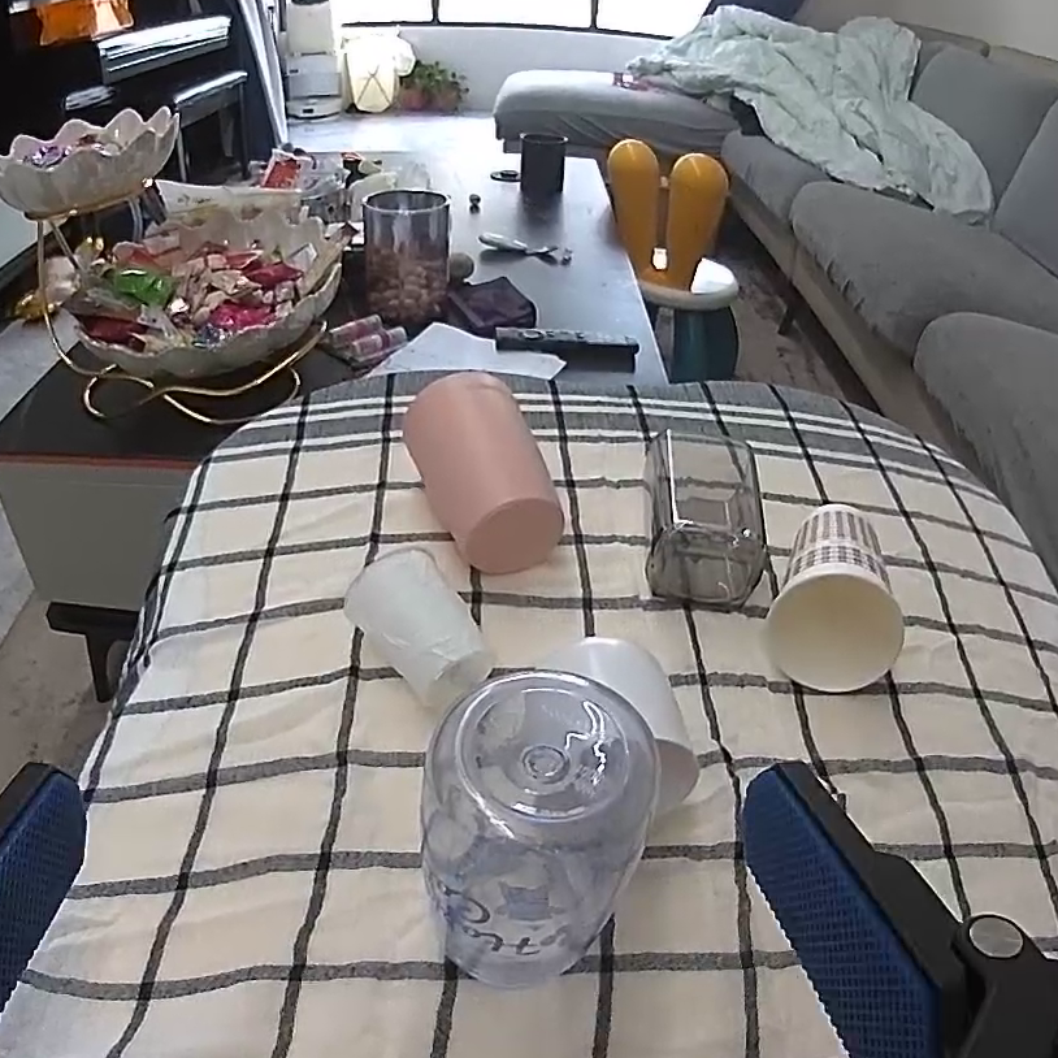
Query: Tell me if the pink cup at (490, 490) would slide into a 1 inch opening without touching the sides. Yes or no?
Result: no
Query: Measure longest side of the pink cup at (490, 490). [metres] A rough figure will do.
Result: Along its longest axis, the pink cup at (490, 490) measures 0.12 metres.
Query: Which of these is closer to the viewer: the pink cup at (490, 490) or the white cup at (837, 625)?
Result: Of the pink cup at (490, 490) and the white cup at (837, 625), nearest the camera position is the white cup.
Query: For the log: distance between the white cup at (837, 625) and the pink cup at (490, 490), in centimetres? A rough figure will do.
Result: The distance of the white cup at (837, 625) from the pink cup at (490, 490) is about 19 centimetres.
